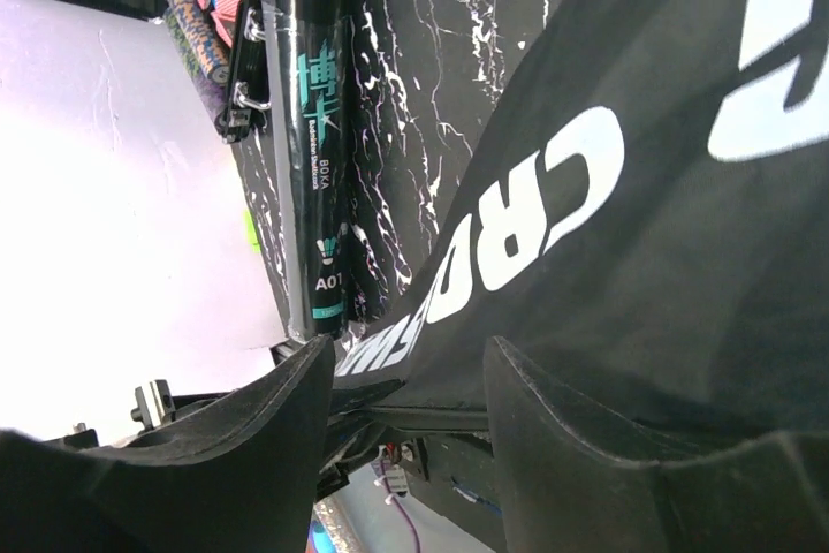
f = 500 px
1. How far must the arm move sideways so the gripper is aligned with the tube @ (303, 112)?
9.2 centimeters left.
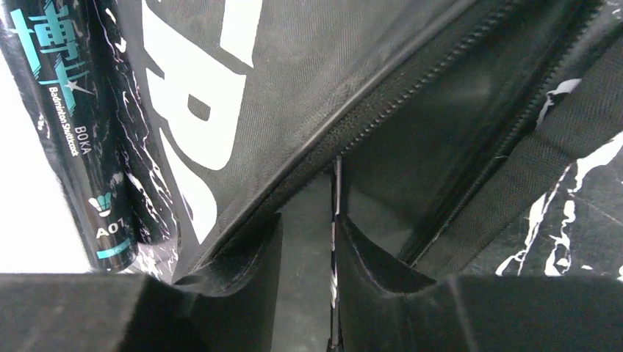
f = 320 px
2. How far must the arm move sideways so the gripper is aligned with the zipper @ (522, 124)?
7.7 centimeters right.
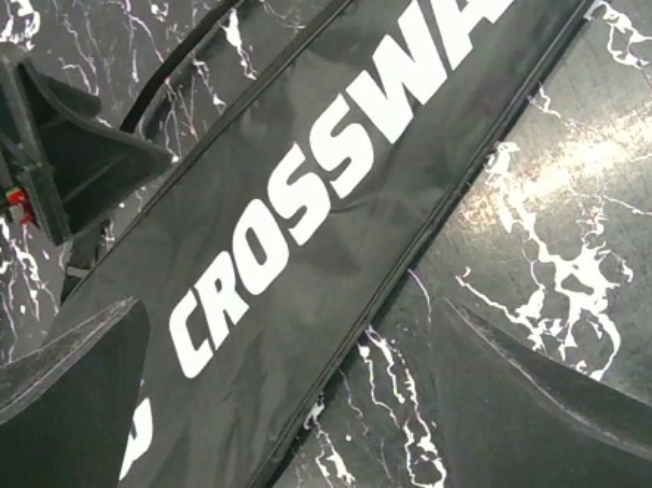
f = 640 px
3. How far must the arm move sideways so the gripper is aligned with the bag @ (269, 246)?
1.7 centimeters left.
